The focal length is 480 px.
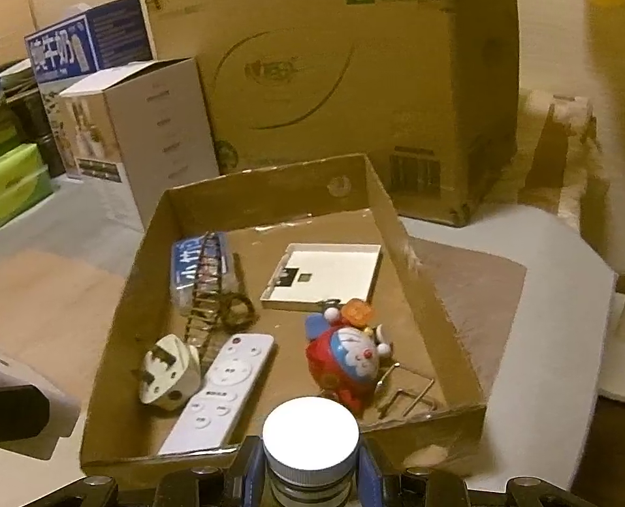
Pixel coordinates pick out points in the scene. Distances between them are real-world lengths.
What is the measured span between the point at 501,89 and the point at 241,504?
1.790 ft

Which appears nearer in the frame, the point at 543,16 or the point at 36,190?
the point at 36,190

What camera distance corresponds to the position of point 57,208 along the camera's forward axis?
0.677 meters

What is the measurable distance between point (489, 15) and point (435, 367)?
0.367m

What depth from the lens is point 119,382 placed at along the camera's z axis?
0.289 m

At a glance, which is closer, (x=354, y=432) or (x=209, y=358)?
(x=354, y=432)

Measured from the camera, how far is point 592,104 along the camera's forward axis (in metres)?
0.859

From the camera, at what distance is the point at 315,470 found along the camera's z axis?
0.116m

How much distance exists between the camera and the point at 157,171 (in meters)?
0.550

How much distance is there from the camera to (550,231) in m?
0.457

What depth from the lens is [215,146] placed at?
0.614m

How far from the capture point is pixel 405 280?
14.95 inches

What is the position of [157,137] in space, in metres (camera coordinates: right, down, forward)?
(-0.177, -0.139, 0.538)

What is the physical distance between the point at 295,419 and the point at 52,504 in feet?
0.246

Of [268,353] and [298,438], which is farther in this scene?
[268,353]

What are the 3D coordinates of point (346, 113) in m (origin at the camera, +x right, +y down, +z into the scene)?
(0.034, -0.142, 0.479)

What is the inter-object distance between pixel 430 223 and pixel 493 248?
0.074 metres
